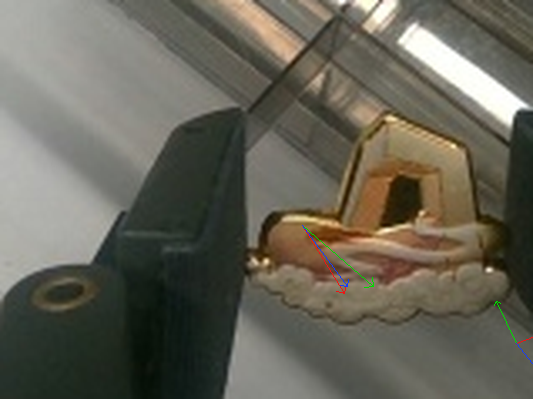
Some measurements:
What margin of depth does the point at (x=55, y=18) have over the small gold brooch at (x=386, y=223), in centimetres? approx. 10.2cm
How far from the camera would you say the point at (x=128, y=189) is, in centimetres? approx. 18.8cm
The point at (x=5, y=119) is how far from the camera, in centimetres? approx. 19.1cm
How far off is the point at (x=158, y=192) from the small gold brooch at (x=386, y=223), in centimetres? approx. 3.1cm
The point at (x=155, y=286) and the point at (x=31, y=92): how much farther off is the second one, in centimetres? approx. 11.9cm
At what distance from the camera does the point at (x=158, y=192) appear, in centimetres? approx. 8.1cm
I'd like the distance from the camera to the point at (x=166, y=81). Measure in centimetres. approx. 19.4cm
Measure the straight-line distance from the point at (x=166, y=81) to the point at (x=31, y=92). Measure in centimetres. approx. 3.5cm
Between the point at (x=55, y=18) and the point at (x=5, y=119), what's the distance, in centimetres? approx. 3.1cm
